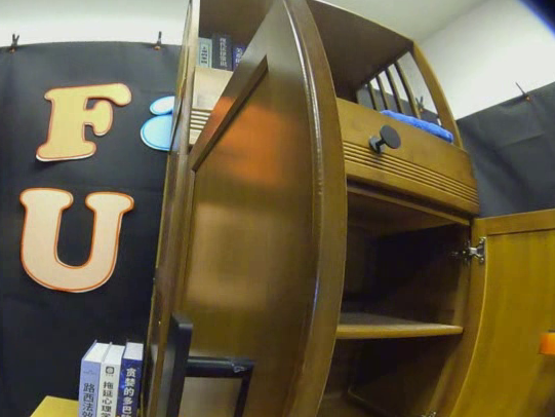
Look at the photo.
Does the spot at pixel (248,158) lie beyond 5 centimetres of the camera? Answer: yes
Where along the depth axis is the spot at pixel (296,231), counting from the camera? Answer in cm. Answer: 9.1
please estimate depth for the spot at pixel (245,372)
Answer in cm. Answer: 9.2
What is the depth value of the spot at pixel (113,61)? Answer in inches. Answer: 12.0
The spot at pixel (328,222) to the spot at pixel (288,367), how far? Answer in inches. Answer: 1.7
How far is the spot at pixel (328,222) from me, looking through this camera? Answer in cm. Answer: 8.5
